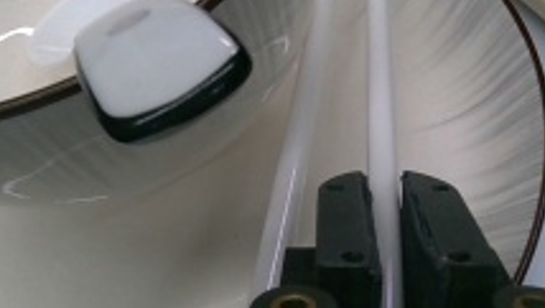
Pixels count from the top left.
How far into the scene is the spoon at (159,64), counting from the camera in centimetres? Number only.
6.2
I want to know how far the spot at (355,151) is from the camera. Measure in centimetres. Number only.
14.5
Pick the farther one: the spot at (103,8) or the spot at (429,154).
spot at (103,8)
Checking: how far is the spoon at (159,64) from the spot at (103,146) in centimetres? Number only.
3.8
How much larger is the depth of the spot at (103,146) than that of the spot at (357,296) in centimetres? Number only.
2.1
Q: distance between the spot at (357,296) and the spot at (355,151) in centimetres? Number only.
7.4
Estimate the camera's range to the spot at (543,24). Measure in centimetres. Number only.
16.3
